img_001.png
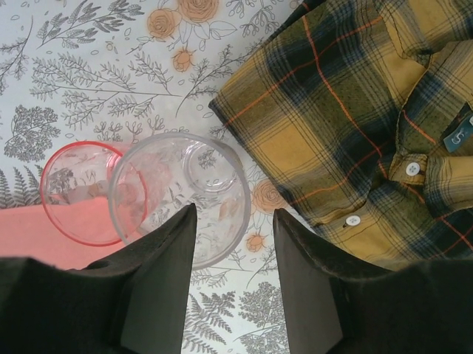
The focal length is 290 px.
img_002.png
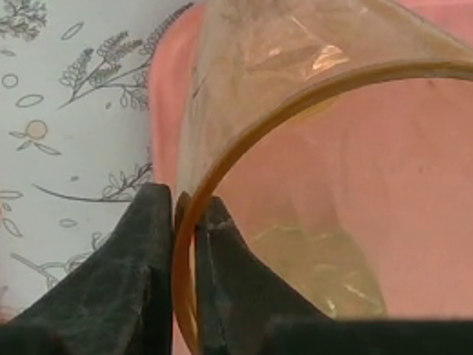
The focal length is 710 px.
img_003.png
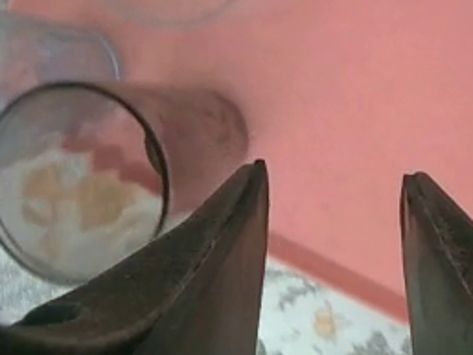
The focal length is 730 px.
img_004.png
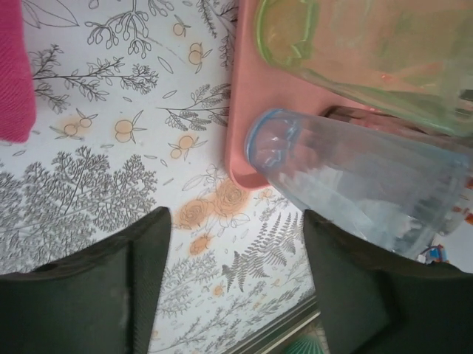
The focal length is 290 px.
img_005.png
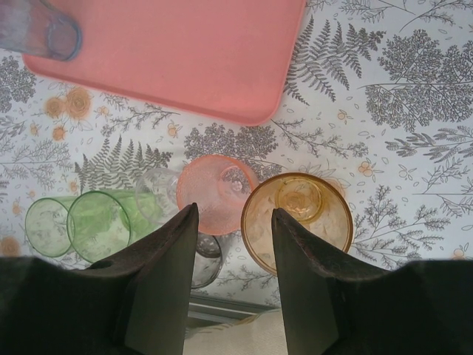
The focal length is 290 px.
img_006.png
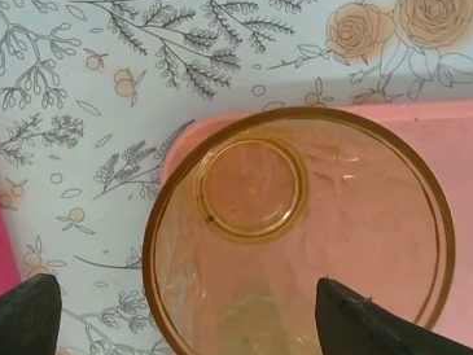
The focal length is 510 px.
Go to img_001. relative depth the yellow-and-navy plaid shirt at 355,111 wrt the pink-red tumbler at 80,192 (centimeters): -6.5
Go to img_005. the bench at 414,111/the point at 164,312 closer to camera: point at 164,312
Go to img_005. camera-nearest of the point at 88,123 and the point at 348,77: point at 348,77
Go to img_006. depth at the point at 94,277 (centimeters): 27.7
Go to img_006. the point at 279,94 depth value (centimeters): 27.1
